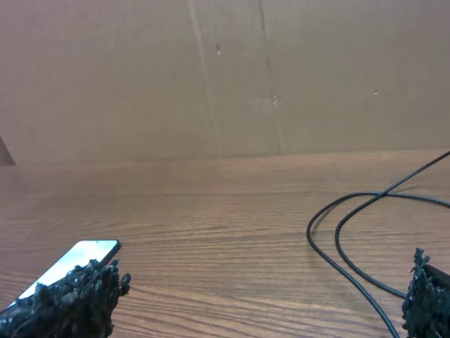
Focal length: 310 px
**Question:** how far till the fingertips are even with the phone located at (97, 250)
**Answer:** The phone located at (97, 250): 0.266 m.

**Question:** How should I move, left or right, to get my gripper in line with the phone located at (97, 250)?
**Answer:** Left, that's it.

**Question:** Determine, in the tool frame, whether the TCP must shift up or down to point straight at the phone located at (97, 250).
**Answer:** Move the gripper down.

